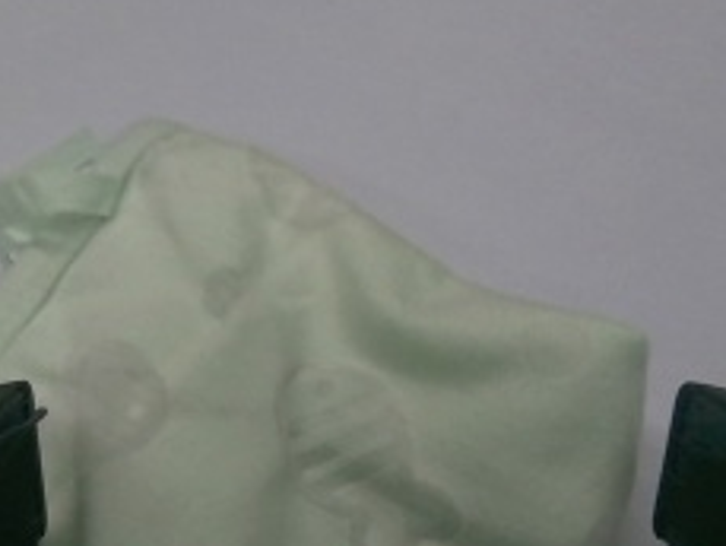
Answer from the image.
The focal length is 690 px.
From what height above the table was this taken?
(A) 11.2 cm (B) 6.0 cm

A

